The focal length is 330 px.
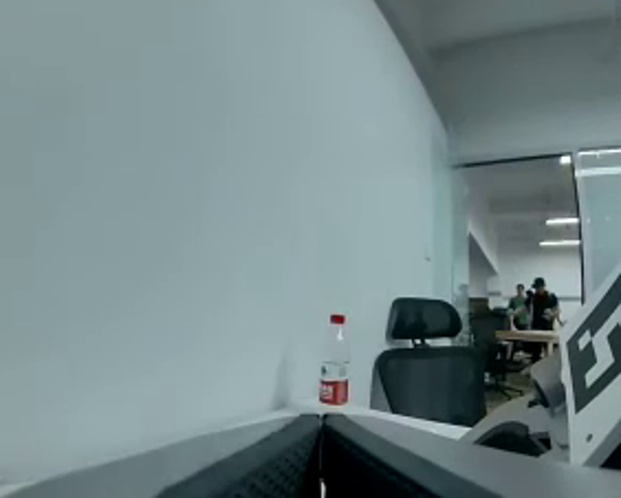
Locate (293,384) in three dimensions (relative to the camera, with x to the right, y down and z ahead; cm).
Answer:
(-4.0, 32.5, 76.2)

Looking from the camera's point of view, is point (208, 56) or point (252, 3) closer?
point (208, 56)

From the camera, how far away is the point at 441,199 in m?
2.096

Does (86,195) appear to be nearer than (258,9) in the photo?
Yes

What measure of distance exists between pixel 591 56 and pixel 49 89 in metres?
3.482

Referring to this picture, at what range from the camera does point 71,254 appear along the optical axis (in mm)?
387

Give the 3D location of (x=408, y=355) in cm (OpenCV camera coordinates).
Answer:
(37.1, 40.7, 120.0)

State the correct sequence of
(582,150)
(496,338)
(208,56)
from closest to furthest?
(208,56) < (582,150) < (496,338)

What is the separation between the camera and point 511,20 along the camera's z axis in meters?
2.240

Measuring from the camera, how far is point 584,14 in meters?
1.926

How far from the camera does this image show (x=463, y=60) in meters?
2.669

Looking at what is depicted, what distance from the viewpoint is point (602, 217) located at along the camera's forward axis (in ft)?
6.602

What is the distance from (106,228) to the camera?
0.431 metres

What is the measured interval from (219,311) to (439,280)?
5.583 feet

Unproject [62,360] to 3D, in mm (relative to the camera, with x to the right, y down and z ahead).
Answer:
(-324, 144, 366)

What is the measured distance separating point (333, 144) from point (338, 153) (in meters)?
0.032

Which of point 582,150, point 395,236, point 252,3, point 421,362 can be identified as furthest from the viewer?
point 582,150

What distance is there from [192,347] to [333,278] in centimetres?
48.3

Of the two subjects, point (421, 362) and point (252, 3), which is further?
point (421, 362)

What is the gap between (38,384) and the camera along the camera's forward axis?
33.6 centimetres

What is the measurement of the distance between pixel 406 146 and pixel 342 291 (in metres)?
0.941

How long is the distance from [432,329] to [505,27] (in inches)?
107.74

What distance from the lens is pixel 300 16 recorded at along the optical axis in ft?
2.784
